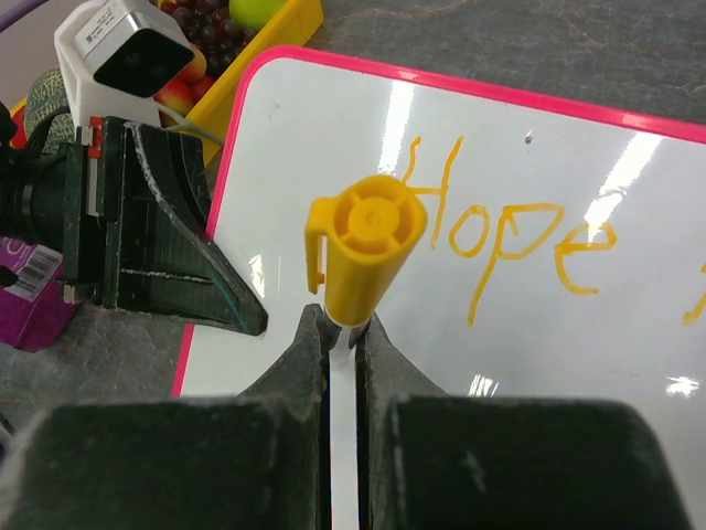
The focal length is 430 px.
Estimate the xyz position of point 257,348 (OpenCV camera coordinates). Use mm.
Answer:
(-50, 44, 228)

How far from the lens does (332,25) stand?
53.9 centimetres

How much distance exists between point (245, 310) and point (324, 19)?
47.0cm

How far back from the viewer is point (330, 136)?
202mm

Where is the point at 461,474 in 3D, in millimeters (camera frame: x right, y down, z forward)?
(9, 16, 33)

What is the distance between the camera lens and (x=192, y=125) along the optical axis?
1.320ft

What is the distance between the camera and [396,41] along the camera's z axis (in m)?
0.50

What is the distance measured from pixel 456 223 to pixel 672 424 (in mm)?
110

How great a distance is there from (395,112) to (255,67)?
77 millimetres

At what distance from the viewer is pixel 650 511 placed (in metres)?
0.03

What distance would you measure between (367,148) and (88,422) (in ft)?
0.58

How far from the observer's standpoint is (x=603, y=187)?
161 mm

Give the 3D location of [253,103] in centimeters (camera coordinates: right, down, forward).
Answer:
(-4.9, -8.1, 21.6)

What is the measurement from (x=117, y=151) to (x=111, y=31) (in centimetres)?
5.6

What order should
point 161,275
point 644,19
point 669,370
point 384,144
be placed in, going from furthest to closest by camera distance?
1. point 644,19
2. point 161,275
3. point 384,144
4. point 669,370

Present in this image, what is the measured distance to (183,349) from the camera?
0.25 m

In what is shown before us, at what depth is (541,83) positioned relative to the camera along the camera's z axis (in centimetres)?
42.4

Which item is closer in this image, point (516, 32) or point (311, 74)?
point (311, 74)

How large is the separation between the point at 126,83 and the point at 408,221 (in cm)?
22.5

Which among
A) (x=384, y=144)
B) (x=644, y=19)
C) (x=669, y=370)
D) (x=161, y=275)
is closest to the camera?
(x=669, y=370)

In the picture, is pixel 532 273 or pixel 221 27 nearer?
pixel 532 273

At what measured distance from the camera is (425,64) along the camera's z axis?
471mm

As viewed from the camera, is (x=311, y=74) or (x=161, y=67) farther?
(x=161, y=67)
